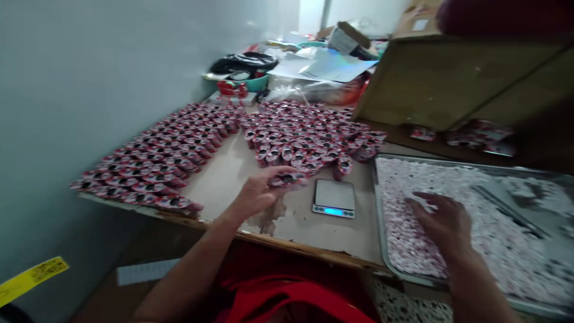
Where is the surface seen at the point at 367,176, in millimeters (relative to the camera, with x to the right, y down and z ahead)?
(260, 66, 482)

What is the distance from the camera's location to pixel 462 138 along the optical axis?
0.543 metres

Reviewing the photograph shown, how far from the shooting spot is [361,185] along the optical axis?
1.504ft

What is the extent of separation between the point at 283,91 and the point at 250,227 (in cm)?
75.1

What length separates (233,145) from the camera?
565 millimetres

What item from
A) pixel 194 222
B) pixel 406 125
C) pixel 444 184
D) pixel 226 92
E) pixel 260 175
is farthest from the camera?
pixel 226 92

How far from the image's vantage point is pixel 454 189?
432 mm

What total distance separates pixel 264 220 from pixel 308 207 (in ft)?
0.409

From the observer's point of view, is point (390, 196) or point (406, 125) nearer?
point (390, 196)

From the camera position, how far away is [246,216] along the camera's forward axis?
0.785 ft

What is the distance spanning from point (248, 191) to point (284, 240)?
0.215m

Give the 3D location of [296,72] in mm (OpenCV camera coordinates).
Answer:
(46, -632, 776)

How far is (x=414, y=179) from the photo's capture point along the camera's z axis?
0.455m

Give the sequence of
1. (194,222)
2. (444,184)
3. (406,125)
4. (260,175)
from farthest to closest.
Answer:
(406,125)
(444,184)
(194,222)
(260,175)

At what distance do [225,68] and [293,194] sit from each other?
918 mm

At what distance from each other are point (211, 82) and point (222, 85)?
0.097 m

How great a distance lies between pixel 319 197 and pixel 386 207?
0.558 ft

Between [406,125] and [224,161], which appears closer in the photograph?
[224,161]

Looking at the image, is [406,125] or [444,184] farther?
[406,125]

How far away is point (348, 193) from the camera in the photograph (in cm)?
41.6

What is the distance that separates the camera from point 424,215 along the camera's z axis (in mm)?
311

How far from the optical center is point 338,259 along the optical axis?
31.5 cm

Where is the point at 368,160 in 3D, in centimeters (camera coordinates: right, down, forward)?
(26.3, -0.5, 48.3)
